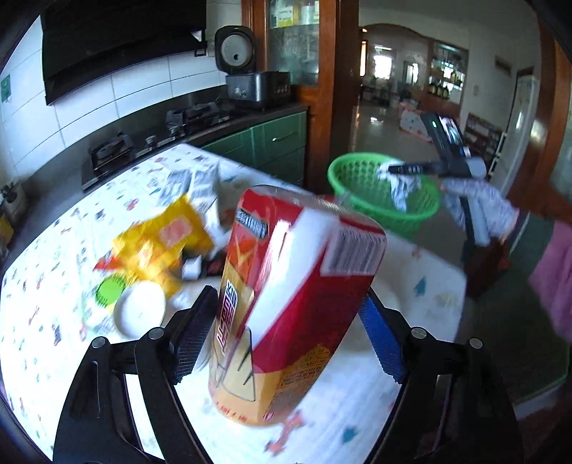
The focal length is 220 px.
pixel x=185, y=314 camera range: 8.7 centimeters
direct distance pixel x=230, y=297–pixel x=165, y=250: 13.2 centimeters
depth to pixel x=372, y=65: 412.7 centimeters
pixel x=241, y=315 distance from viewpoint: 8.2 centimeters
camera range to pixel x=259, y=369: 7.7 centimeters
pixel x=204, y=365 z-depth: 17.5 centimeters
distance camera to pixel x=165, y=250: 18.6 centimeters
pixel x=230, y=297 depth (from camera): 9.2 centimeters
